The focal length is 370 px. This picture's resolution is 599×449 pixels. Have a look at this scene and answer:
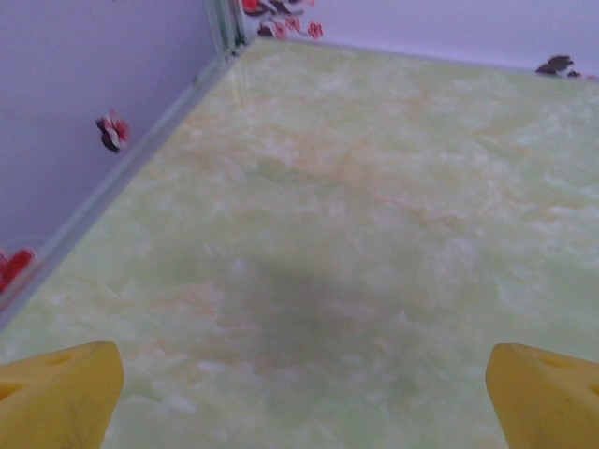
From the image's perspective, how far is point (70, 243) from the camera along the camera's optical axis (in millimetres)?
306

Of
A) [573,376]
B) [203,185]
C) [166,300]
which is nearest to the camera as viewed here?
[573,376]

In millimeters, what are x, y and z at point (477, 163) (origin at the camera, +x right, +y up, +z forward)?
(151, 52, 311)

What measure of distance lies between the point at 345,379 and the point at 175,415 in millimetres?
99

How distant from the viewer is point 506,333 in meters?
0.223

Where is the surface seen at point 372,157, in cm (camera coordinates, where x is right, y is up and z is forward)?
(6.3, 5.8, 32.2)

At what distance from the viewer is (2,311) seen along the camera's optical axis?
26.9cm

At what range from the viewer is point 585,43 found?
0.382 metres

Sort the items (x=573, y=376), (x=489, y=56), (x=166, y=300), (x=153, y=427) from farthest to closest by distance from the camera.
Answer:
(x=489, y=56) > (x=166, y=300) > (x=153, y=427) > (x=573, y=376)

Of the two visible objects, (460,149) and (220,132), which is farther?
(220,132)

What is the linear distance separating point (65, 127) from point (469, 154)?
362 millimetres

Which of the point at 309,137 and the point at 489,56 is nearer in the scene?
the point at 309,137

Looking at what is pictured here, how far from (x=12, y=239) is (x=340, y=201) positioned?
28.0 cm

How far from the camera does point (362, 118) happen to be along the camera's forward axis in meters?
0.356

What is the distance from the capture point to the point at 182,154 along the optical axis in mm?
339

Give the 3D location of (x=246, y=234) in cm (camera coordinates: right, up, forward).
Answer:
(-4.0, -0.8, 28.0)

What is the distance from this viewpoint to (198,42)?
1.547 ft

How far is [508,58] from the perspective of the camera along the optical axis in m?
0.416

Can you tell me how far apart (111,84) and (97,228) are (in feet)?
0.539

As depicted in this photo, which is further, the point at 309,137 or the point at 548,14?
the point at 548,14

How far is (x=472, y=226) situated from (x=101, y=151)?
356 mm

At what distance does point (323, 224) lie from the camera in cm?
28.1

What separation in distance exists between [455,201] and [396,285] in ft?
0.302
